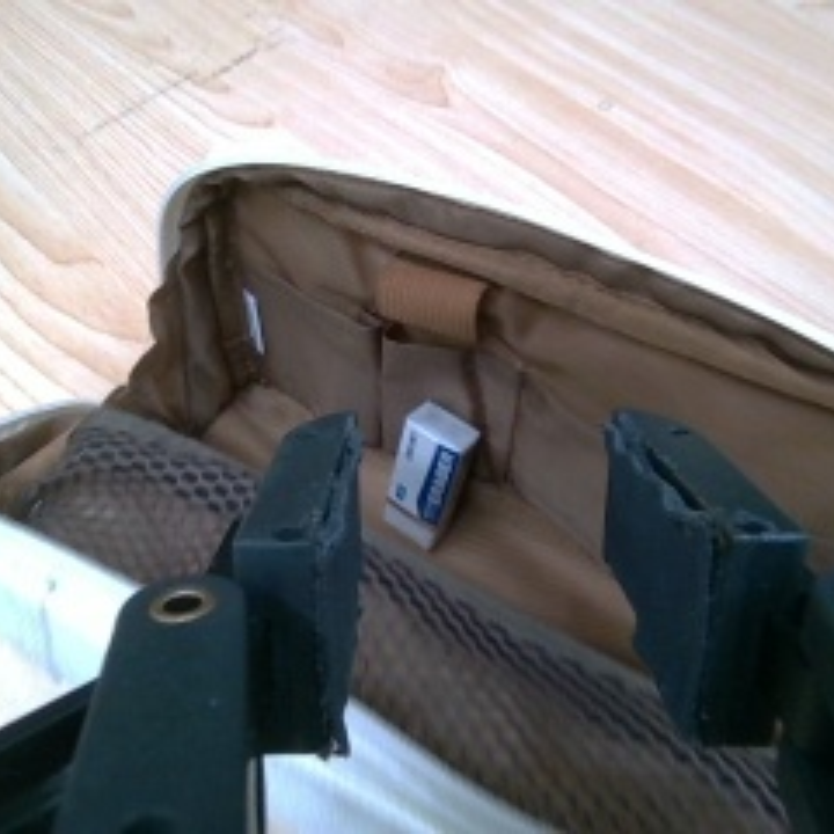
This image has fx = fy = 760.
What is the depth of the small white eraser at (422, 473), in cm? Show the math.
Actual span ≈ 1.8 cm
Endpoints: (398, 465), (461, 486)
Apparent span = √((461 − 398)² + (486 − 465)²) = 66 px
Distance from the camera = focal length × actual span / apparent span = 760 × 1.8 / 66 = 20.7 cm
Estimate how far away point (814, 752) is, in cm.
7.0
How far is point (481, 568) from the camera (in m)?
0.220
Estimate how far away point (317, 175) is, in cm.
16.1
